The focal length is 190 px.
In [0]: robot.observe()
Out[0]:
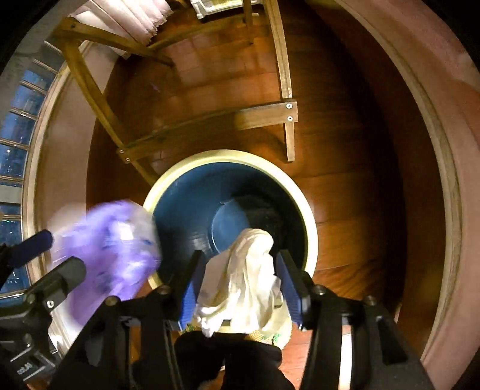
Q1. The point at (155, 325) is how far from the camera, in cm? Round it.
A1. about 5 centimetres

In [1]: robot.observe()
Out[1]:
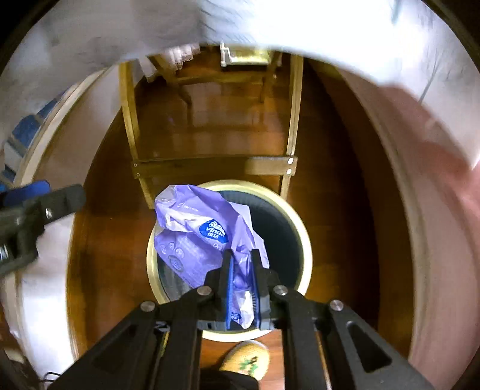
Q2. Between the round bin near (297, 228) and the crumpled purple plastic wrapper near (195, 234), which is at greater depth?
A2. the round bin

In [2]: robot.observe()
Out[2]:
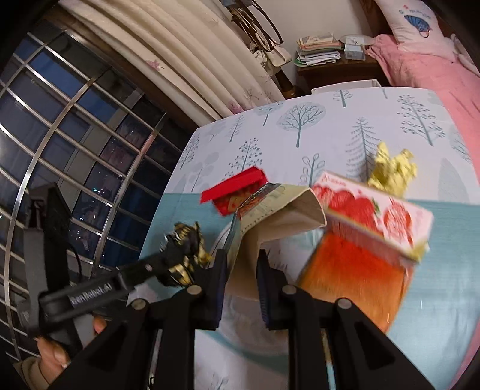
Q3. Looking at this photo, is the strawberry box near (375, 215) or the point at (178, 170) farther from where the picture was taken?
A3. the point at (178, 170)

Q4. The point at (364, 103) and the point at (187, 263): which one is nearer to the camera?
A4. the point at (187, 263)

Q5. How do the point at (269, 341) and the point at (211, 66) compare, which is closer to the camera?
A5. the point at (269, 341)

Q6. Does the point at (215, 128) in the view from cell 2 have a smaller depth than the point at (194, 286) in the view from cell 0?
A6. no

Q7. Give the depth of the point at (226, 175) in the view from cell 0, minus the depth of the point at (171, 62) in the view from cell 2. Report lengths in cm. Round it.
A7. -14 centimetres

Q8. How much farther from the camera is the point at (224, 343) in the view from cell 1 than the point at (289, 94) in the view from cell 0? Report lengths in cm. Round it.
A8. 11 centimetres

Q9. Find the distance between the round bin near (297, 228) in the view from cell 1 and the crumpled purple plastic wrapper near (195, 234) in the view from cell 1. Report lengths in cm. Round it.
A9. about 17 centimetres

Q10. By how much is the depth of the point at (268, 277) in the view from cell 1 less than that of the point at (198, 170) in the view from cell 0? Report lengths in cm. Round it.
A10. 15 centimetres

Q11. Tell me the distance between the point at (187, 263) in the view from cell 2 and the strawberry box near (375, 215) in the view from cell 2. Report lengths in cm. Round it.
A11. about 18 centimetres

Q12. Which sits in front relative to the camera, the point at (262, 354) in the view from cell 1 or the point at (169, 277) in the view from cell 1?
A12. the point at (169, 277) in the view from cell 1

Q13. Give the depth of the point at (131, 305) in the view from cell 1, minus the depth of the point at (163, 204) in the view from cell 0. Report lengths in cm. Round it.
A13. 16 centimetres

